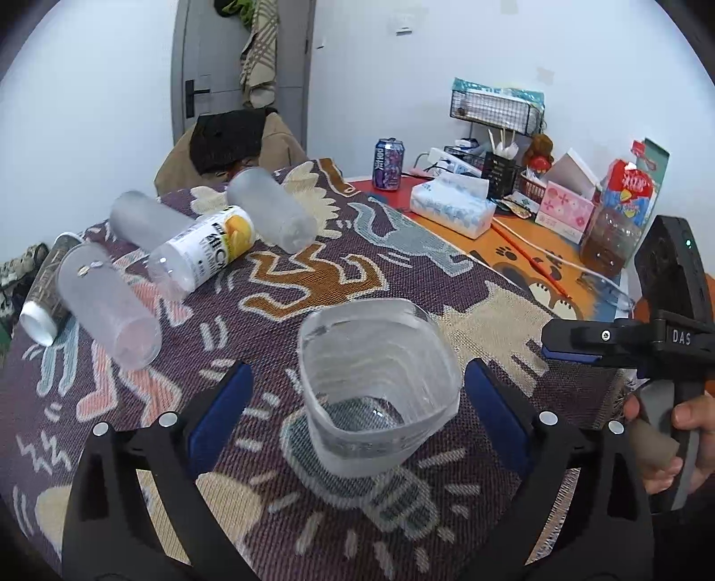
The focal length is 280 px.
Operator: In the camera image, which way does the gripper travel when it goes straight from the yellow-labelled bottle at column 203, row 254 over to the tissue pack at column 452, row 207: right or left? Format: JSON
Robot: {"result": "right"}
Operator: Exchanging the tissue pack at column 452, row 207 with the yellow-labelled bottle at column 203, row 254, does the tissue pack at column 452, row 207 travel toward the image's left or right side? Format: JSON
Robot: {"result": "left"}
